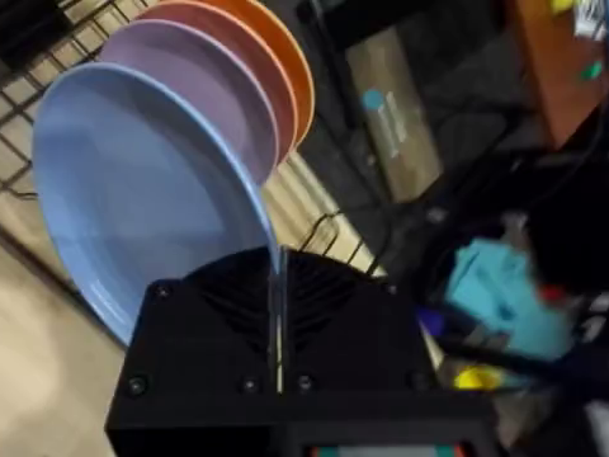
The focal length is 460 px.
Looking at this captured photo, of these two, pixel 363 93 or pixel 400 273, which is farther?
pixel 400 273

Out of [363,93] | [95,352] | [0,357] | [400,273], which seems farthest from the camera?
[400,273]

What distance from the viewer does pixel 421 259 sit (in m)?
2.221

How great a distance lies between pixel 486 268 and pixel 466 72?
3.548 feet

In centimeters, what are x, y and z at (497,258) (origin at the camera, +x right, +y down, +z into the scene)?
(80.7, 12.5, 201.0)

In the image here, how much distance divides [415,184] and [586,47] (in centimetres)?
82.7

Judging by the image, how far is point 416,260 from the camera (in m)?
2.202

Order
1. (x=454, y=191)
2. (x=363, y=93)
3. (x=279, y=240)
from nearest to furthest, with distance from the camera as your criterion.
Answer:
1. (x=279, y=240)
2. (x=363, y=93)
3. (x=454, y=191)

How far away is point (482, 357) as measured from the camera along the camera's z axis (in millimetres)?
1516

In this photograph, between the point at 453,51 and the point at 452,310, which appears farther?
the point at 453,51

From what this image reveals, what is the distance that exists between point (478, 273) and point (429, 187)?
0.494 m

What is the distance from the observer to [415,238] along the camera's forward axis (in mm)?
2200

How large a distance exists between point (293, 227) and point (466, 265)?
1527 mm

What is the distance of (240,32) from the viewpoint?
342 millimetres

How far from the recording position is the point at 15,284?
38.7 centimetres

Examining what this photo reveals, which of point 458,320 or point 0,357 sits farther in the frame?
point 458,320

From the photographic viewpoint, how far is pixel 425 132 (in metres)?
2.162

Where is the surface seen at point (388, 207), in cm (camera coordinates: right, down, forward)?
(36.9, -9.3, 208.0)

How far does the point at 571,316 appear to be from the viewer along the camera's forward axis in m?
2.453

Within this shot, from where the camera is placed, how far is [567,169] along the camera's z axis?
7.491 feet

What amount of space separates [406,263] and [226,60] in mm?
1909

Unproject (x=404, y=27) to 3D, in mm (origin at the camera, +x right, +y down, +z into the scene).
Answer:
(451, -920, 2141)

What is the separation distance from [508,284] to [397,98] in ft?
3.043
